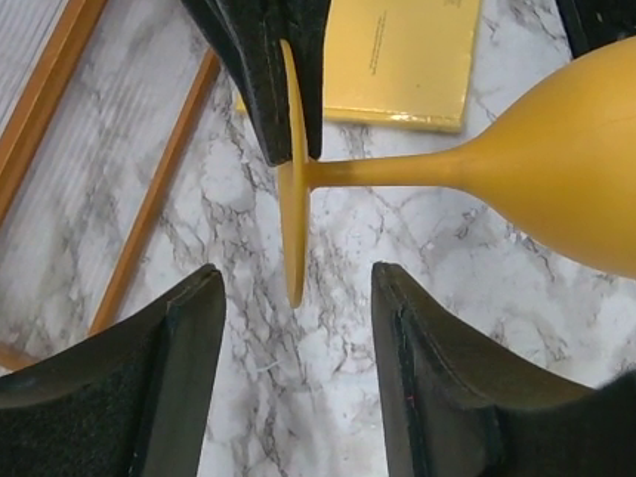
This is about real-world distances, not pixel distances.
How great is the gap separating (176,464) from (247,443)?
15.89 inches

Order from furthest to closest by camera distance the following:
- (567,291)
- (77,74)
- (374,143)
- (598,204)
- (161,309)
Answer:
1. (77,74)
2. (374,143)
3. (567,291)
4. (598,204)
5. (161,309)

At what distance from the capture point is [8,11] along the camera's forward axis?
1.703 feet

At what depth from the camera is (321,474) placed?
1.534 ft

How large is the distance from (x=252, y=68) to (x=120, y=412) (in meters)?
0.104

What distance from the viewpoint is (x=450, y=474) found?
70 mm

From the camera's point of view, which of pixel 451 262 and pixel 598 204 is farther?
pixel 451 262

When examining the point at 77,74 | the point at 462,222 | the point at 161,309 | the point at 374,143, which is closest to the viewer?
the point at 161,309

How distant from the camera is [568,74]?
162mm

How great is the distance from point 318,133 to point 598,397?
144mm

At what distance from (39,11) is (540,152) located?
0.544 m

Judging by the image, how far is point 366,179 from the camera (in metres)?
0.166

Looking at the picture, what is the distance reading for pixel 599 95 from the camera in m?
0.151

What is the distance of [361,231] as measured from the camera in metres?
0.509

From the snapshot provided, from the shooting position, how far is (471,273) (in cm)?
47.7

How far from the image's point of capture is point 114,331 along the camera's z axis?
0.327ft

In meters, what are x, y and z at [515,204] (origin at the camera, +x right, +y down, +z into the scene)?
(0.057, -0.010, 0.166)

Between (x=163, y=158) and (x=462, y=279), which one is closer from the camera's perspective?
(x=462, y=279)

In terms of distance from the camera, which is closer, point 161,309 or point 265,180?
point 161,309

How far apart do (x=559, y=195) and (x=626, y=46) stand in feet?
0.154

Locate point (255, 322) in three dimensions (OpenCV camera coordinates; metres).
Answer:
(-0.055, 0.073, 0.512)

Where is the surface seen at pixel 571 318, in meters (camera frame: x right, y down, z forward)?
(0.197, 0.062, 0.450)

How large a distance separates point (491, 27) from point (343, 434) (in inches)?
15.11
